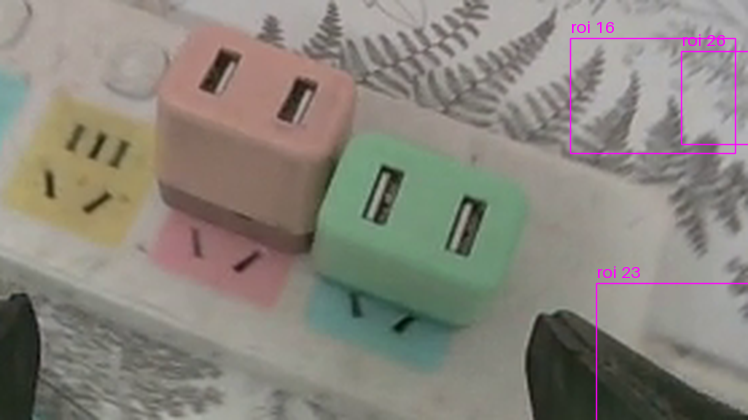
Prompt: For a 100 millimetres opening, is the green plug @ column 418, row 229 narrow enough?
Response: Yep.

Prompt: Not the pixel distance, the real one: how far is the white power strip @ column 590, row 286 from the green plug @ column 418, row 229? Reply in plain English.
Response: My estimate is 66 millimetres.

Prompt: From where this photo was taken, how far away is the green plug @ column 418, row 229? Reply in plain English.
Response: Approximately 215 millimetres.

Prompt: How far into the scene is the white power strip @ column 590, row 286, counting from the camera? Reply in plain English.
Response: The camera is 259 millimetres from the white power strip @ column 590, row 286.

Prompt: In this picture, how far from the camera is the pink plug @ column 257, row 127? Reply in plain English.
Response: Estimated at 223 millimetres.

